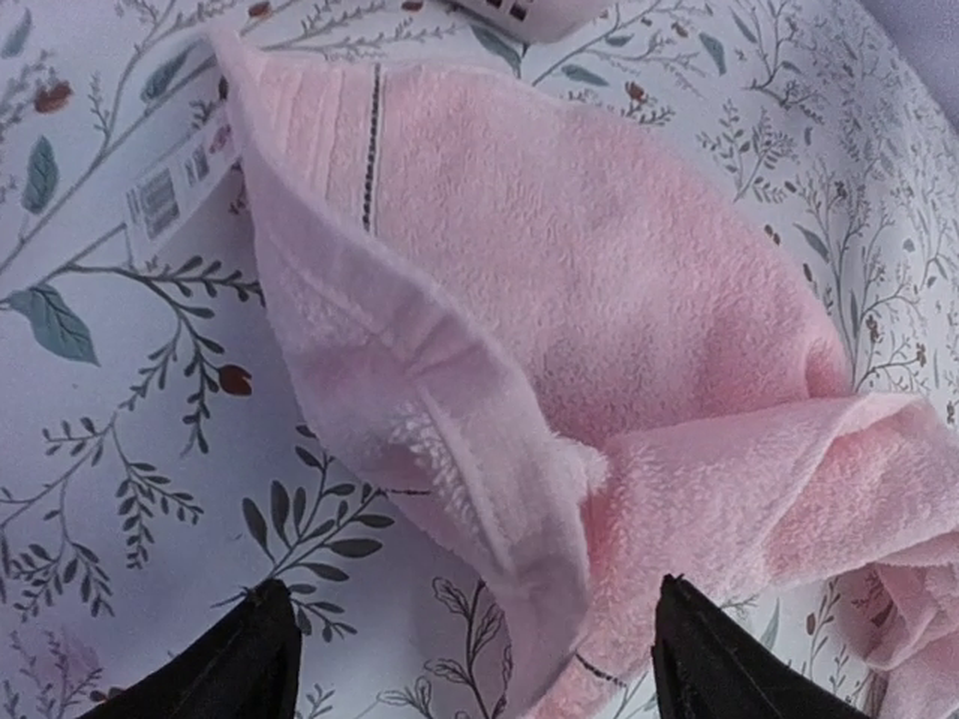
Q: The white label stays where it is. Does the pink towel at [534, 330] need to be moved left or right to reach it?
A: left
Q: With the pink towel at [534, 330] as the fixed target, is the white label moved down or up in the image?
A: down
